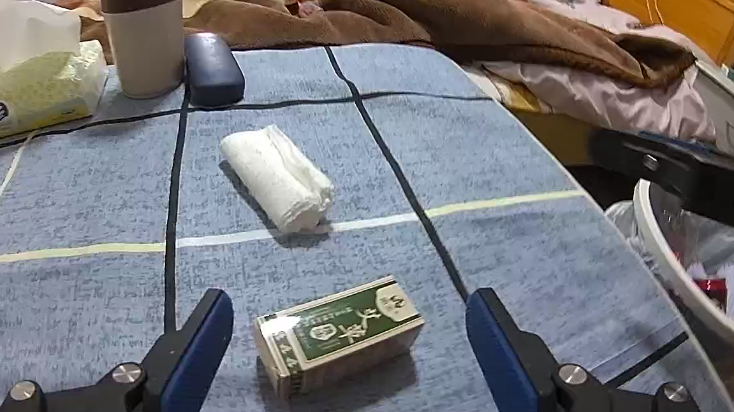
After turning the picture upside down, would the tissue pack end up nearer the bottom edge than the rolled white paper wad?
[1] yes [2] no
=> 1
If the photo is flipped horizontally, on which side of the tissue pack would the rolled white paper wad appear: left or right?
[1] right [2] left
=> 2
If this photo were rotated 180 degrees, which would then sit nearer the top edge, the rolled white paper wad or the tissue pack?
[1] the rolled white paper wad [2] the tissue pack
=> 1
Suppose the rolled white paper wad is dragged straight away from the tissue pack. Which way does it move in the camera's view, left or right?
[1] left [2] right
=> 2
